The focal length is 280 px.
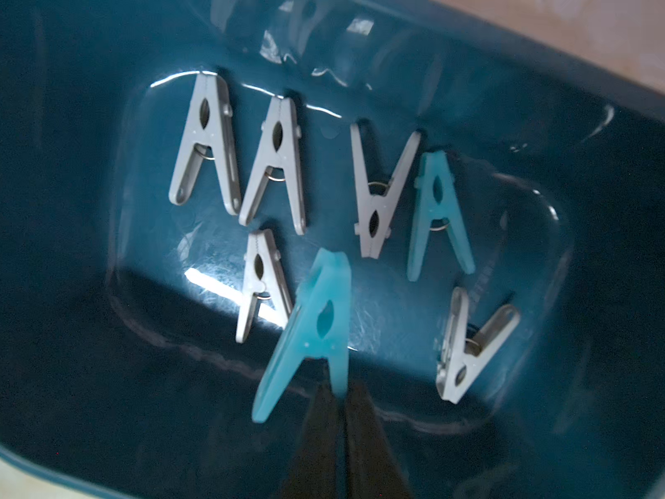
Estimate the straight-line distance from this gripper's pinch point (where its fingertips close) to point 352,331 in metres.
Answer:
0.056

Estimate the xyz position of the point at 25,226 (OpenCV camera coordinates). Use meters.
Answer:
(-0.106, -0.007, 0.097)

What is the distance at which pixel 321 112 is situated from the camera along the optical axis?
128 mm

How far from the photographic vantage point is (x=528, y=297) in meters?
0.143

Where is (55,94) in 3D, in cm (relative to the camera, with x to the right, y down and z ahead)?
(-9.1, -4.7, 9.2)

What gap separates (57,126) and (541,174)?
19.2 centimetres

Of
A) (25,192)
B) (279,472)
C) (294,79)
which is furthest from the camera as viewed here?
(294,79)

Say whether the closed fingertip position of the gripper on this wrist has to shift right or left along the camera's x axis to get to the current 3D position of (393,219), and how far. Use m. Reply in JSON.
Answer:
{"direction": "right", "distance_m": 0.028}

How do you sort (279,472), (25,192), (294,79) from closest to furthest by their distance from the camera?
(279,472)
(25,192)
(294,79)

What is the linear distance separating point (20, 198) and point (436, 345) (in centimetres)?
18.1

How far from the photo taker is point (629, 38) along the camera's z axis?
0.399 ft

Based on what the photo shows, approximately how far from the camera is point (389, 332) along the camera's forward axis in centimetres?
15.0

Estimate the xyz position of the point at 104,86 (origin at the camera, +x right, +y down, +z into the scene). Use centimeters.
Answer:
(-8.6, -5.7, 10.5)

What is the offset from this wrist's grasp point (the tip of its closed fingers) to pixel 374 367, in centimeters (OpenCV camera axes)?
(2.2, 1.1, 5.9)

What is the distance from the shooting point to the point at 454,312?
0.473ft

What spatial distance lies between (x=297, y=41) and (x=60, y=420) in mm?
156

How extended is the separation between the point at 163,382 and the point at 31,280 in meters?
0.065

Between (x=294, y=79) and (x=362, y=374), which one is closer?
(x=294, y=79)

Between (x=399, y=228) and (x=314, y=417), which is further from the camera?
(x=399, y=228)

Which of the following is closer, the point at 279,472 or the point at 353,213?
the point at 279,472

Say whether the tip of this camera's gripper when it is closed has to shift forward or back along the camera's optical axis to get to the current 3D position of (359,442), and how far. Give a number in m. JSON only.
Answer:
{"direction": "back", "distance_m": 0.029}

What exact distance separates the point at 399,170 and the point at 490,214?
5.1 centimetres

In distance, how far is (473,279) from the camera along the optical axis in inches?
5.57

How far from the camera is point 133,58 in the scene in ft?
0.352

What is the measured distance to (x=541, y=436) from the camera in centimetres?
13.8

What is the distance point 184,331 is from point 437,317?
136mm

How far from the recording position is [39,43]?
3.26 inches
